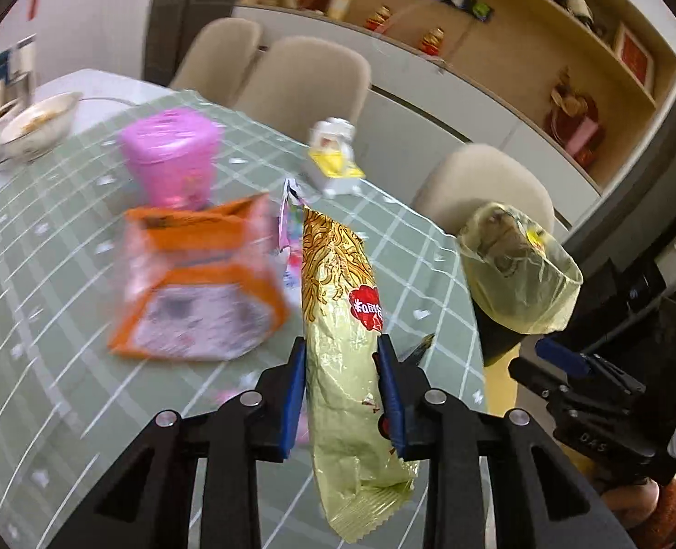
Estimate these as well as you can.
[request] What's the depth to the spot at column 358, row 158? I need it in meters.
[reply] 1.063m or so.
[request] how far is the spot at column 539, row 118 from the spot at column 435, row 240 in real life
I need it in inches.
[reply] The distance is about 41.4in.
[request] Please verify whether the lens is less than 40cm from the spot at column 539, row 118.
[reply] No
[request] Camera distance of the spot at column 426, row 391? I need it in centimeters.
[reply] 7.7cm from the camera.
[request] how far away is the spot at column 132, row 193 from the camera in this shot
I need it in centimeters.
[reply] I'd estimate 24.4cm.
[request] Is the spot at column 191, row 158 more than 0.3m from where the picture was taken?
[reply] No
